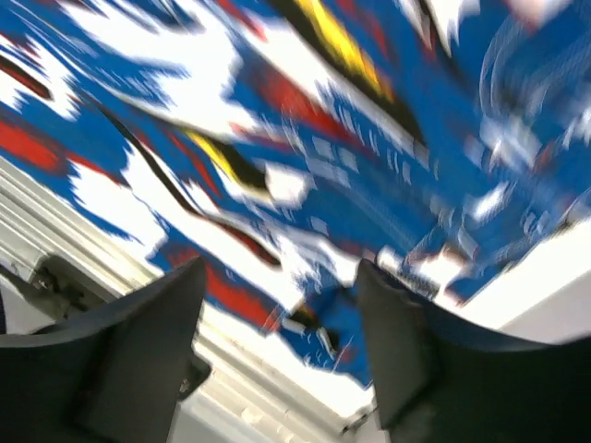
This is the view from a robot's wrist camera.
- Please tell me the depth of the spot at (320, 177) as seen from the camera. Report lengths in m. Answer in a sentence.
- In this image, the depth of the spot at (320, 177) is roughly 0.265 metres.
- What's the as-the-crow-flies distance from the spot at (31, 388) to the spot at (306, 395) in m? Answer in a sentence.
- Going straight from the spot at (31, 388) to the spot at (306, 395) covers 0.359 metres.
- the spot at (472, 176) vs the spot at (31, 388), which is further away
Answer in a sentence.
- Of the spot at (472, 176) and the spot at (31, 388), the one sitting further away is the spot at (472, 176).
